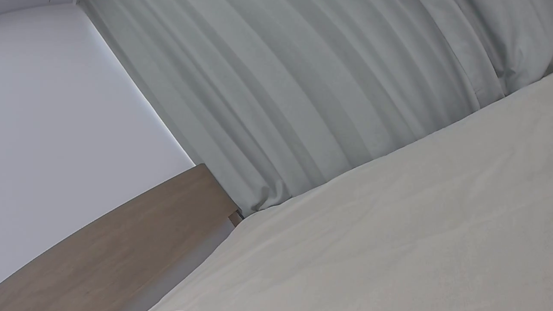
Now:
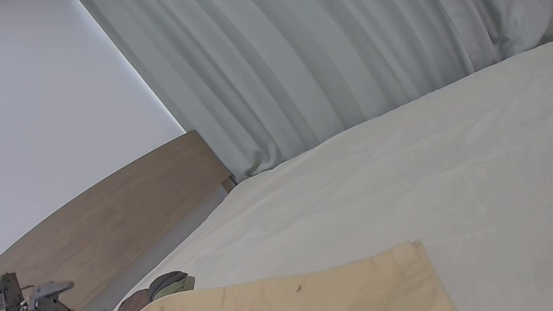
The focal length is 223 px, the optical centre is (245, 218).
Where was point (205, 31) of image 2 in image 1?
[215, 67]
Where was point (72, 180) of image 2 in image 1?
[82, 208]
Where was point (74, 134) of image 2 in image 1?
[85, 163]
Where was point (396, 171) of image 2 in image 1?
[399, 226]
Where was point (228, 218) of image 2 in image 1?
[233, 257]
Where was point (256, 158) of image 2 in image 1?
[263, 194]
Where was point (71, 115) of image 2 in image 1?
[83, 144]
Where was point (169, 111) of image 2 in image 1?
[179, 143]
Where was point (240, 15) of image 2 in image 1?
[250, 53]
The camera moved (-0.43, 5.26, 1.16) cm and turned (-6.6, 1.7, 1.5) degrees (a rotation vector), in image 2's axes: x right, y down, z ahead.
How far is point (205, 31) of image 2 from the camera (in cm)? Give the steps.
Match in image 1: (215, 67)
Lens distortion: too large to triangulate
Depth by eye ≈ 93.5 cm
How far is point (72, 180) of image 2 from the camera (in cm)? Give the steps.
Match in image 1: (82, 208)
Lens distortion: too large to triangulate
Depth by eye ≈ 92.3 cm
